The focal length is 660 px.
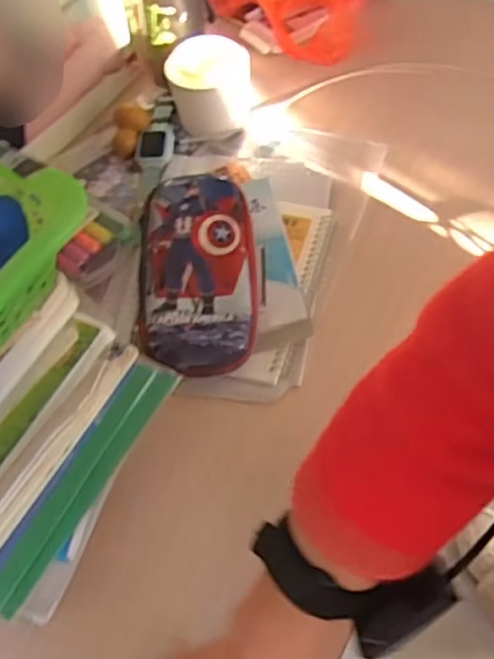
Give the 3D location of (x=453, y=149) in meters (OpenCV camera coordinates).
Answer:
(0.238, -0.208, 0.755)

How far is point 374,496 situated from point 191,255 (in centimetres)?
35.8

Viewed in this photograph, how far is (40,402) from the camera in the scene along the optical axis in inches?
17.73

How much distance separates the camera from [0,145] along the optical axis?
0.366 metres

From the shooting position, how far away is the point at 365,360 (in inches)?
23.05

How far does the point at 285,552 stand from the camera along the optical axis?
1.188 ft

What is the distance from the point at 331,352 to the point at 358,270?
0.351 ft

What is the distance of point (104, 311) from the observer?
64.3 cm

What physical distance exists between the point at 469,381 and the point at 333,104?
59.8cm

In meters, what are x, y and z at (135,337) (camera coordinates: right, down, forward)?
(-0.099, 0.007, 0.584)

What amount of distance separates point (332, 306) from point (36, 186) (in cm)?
33.4

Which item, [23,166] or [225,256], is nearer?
[23,166]

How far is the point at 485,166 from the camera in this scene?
2.429 ft

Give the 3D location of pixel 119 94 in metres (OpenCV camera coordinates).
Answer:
(-0.159, -0.292, 0.806)

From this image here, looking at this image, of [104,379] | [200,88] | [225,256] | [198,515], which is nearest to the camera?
[104,379]

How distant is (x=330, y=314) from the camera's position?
2.017ft

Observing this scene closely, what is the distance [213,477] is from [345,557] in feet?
0.798

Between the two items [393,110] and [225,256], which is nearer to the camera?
[225,256]

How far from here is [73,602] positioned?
1.659 ft

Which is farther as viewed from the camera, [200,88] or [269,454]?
[200,88]

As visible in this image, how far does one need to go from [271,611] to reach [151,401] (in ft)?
0.572

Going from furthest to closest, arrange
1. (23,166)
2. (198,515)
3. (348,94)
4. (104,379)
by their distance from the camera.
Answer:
(348,94), (198,515), (104,379), (23,166)

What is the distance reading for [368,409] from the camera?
0.321 m
